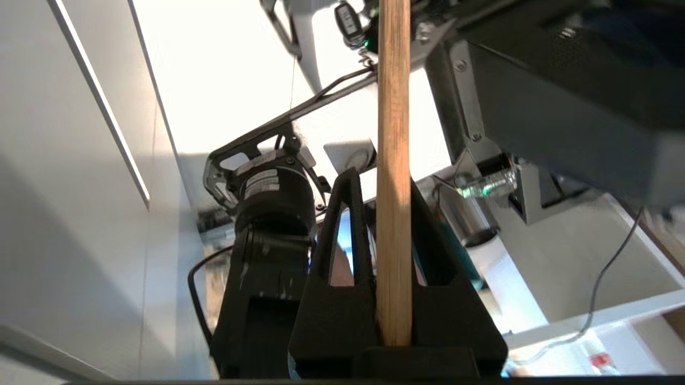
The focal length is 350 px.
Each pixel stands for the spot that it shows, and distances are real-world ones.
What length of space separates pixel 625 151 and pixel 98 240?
0.540 m

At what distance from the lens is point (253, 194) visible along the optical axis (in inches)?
14.06

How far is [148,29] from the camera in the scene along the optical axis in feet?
2.732

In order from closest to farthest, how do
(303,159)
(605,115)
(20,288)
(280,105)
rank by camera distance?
(605,115)
(20,288)
(303,159)
(280,105)

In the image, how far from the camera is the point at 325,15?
0.659 meters

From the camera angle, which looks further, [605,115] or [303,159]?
[303,159]

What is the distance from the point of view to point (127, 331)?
0.515 m

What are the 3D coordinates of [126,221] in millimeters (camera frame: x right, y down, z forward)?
(-347, 39, 552)

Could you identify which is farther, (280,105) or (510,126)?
(280,105)

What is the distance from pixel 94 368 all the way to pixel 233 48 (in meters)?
0.808

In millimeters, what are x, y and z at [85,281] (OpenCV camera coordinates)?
(-294, 96, 393)

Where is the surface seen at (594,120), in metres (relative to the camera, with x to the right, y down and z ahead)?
(0.159, -0.049, 0.217)

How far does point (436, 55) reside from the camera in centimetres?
35.9

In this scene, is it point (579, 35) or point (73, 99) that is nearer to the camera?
point (579, 35)

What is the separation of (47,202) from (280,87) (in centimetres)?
81.5

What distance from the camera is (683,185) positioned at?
0.185m

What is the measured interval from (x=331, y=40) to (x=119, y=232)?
51.8 centimetres

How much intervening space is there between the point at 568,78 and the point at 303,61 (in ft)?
1.970

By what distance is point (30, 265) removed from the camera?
296 millimetres

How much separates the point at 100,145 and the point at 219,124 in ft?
2.184

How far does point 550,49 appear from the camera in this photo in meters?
0.268

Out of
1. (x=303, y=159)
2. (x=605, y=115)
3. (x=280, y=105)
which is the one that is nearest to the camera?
(x=605, y=115)

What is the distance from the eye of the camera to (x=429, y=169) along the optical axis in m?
0.426
